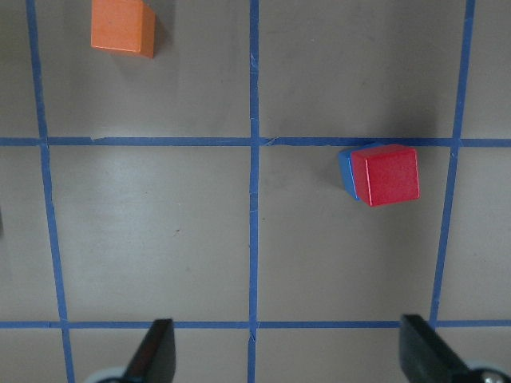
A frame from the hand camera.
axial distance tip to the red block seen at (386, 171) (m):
0.22
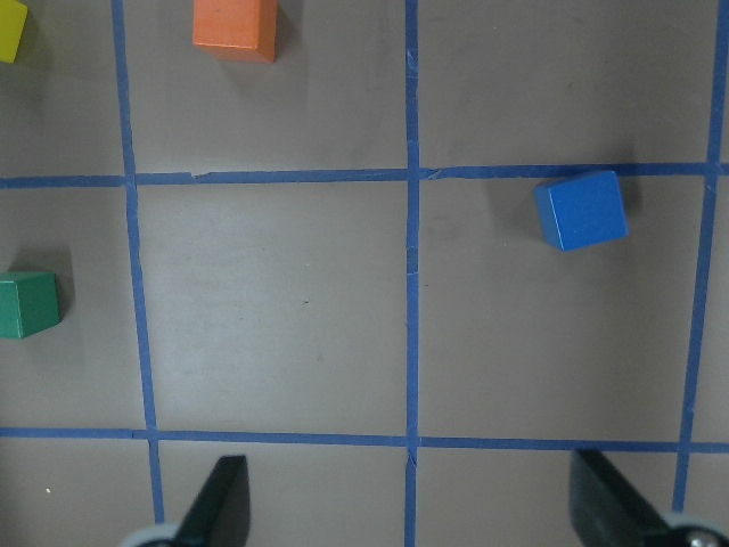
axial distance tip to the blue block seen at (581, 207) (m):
0.24
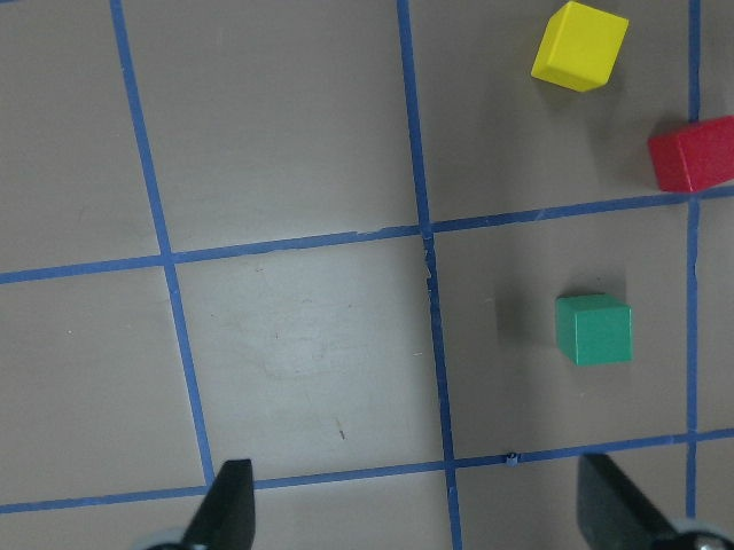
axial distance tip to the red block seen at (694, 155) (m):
0.28
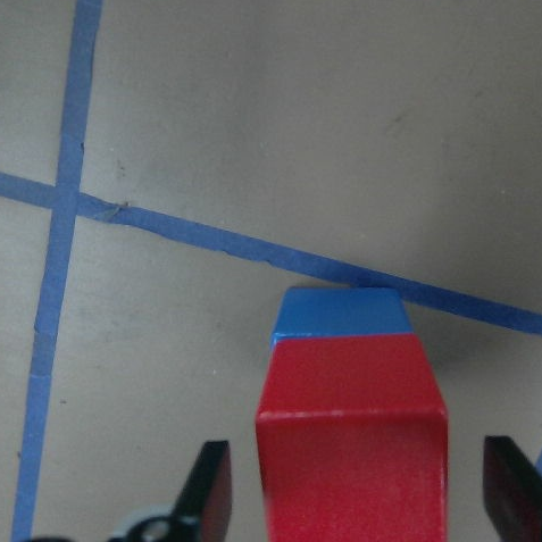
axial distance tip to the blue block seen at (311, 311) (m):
0.04
